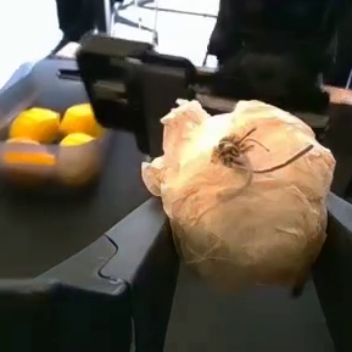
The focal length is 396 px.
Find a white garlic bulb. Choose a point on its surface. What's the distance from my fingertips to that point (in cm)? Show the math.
Where the fingertips would meet: at (246, 205), depth ≈ 11.0 cm
White garlic bulb: at (242, 188), depth ≈ 8.5 cm
Forward = object depth - fingertip depth = 8.5 - 11.0 = -2.5 cm
Right of the fingertips ≈ -0.3 cm
Down from the fingertips ≈ -0.8 cm
Straight-line distance = √(forward² + right² + down²) = √((-2.5)² + (-0.3)² + (-0.8)²) = 2.6 cm
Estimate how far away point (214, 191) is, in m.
0.09
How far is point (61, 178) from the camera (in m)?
0.44
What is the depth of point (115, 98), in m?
0.19
